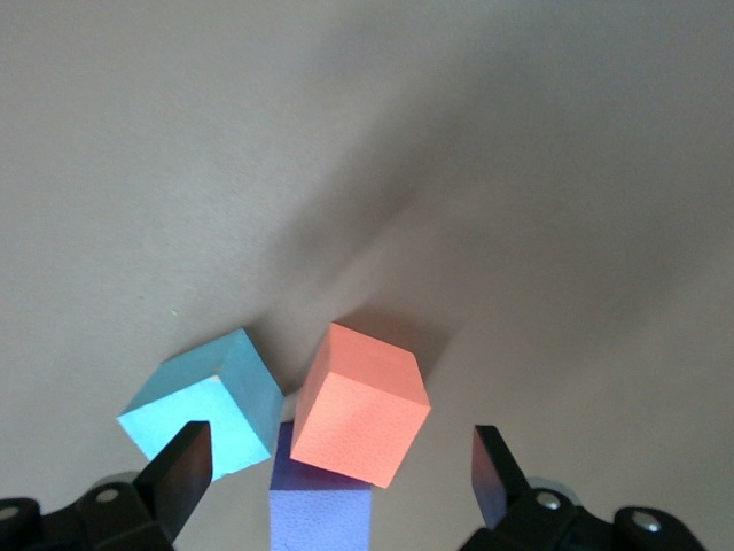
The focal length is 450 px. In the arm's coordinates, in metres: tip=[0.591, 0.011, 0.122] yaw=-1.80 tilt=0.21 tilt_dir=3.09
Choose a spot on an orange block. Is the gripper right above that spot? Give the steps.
Orange block: at (358, 403)
Going straight down, the gripper lands at: (346, 320)
Gap right in the picture ≈ 0.006 m
Gap up in the picture ≈ -0.022 m
Picture right, in the arm's axes = (cos(yaw), sin(yaw)) = (cos(-1.80), sin(-1.80)) = (-0.227, -0.974)
Picture up, in the arm's axes = (-sin(yaw), cos(yaw)) = (0.974, -0.227)
Move = gap right · picture right + gap up · picture up = 0.006 · (-0.227, -0.974) + (-0.022) · (0.974, -0.227) = (-0.023, -0.001) m
New position = tip + move = (0.591, 0.011) + (-0.023, -0.001) = (0.568, 0.010) m
Length of the move = √((-0.023)² + (-0.001)²) = 0.023 m
Lined up (within 0.02 m)? 0.023 ≥ 0.02, so no
